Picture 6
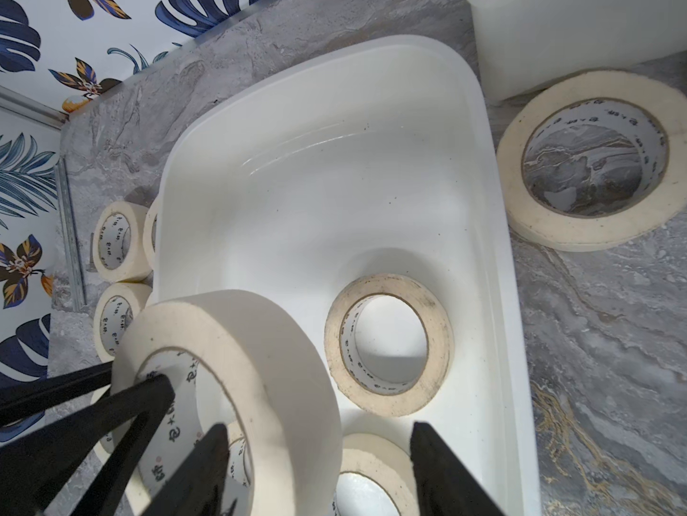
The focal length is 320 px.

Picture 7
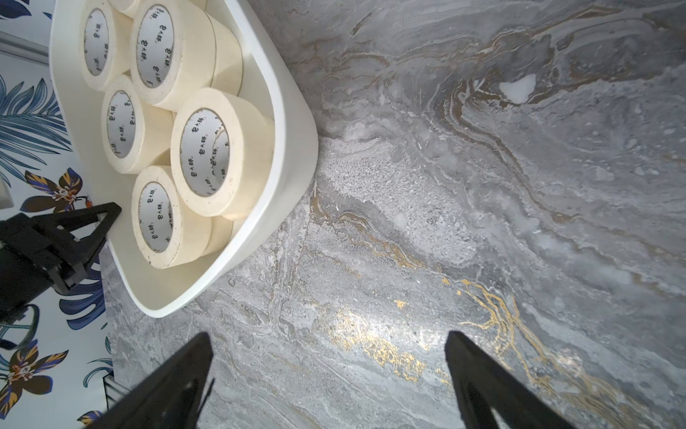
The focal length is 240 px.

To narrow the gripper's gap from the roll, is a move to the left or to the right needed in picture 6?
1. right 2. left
1.

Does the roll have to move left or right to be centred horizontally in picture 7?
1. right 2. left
1.

